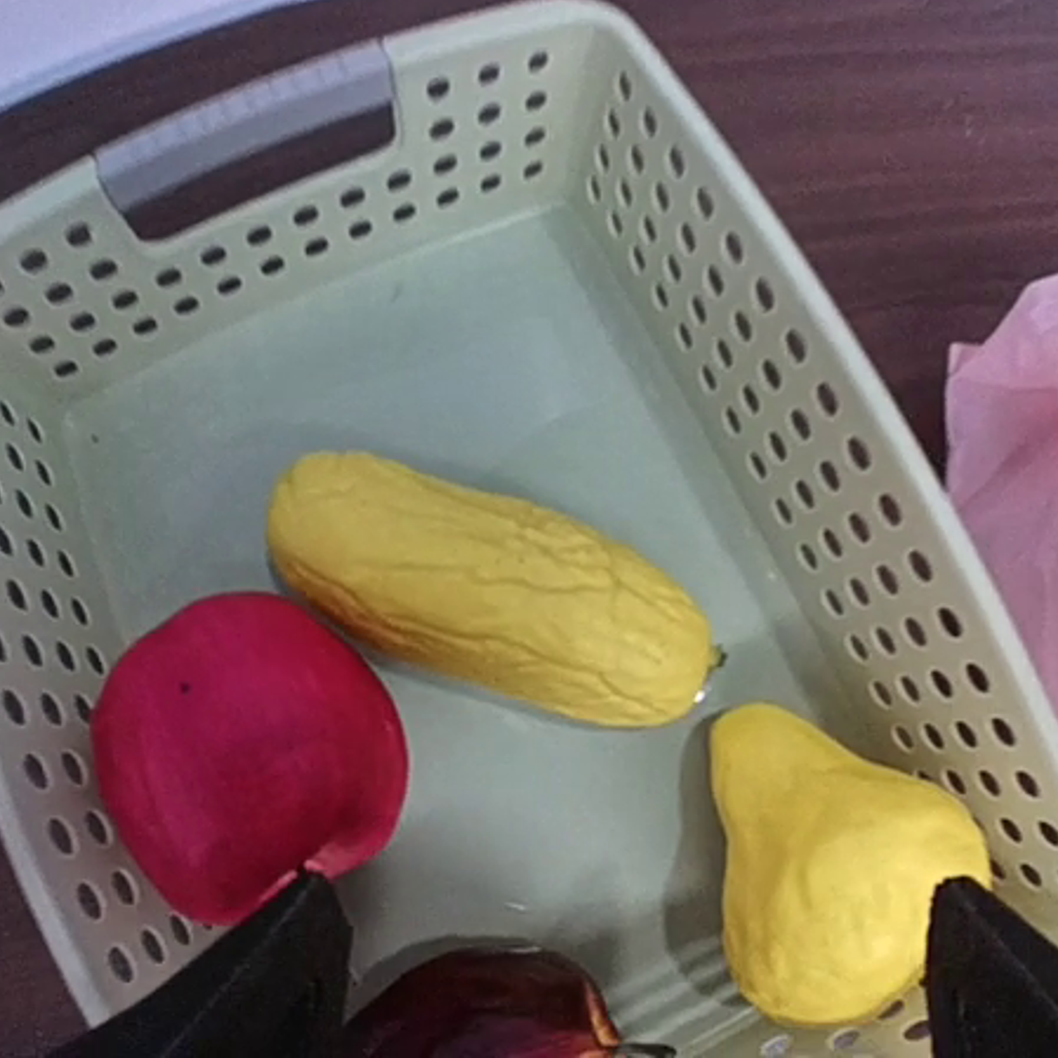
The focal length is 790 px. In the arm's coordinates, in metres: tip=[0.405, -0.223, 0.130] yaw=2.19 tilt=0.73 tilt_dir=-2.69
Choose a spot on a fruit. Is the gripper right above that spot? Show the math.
Fruit: pixel (493, 590)
Where the gripper would land: (569, 829)
Gap right in the image ≈ -0.021 m
Gap up in the image ≈ 0.059 m
Image right, in the arm's axes = (cos(yaw), sin(yaw)) = (cos(2.19), sin(2.19)) = (-0.580, 0.814)
Image up, in the arm's axes = (-sin(yaw), cos(yaw)) = (-0.814, -0.580)
Move = gap right × image right + gap up × image up = -0.021 × (-0.580, 0.814) + 0.059 × (-0.814, -0.580) = (-0.036, -0.051) m
New position = tip + move = (0.405, -0.223) + (-0.036, -0.051) = (0.369, -0.274) m
Distance to move = √((-0.036)² + (-0.051)²) = 0.062 m
Lined up (within 0.02 m)? 0.062 ≥ 0.02, so no
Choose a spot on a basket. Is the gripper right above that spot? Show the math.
Basket: pixel (258, 121)
Where the gripper would land: (569, 829)
Gap right in the image ≈ -0.089 m
Gap up in the image ≈ 0.165 m
Image right, in the arm's axes = (cos(yaw), sin(yaw)) = (cos(2.19), sin(2.19)) = (-0.580, 0.814)
Image up, in the arm's axes = (-sin(yaw), cos(yaw)) = (-0.814, -0.580)
Move = gap right × image right + gap up × image up = -0.089 × (-0.580, 0.814) + 0.165 × (-0.814, -0.580) = (-0.083, -0.168) m
New position = tip + move = (0.405, -0.223) + (-0.083, -0.168) = (0.322, -0.391) m
Distance to move = √((-0.083)² + (-0.168)²) = 0.187 m
Lined up (within 0.02 m)? 0.187 ≥ 0.02, so no
